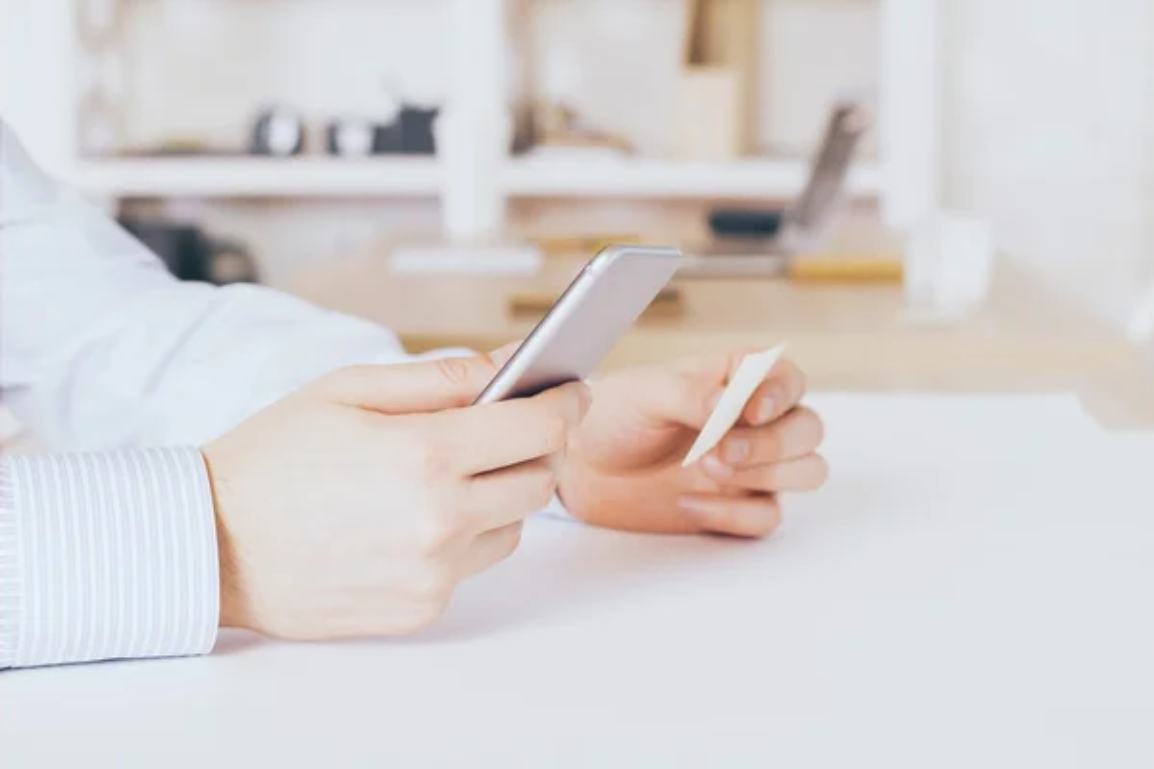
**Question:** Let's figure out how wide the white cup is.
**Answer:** For the white cup, the width is 0.08m.

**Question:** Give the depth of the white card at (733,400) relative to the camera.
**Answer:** The white card at (733,400) is at a depth of 1.44m.

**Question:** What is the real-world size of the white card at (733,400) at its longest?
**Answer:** Taking its longest dimension, the white card at (733,400) measures about 0.09m.

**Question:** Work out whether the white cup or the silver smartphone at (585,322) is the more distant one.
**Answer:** Comparing how far the white cup and the silver smartphone at (585,322) are from the camera, the farther is the white cup.

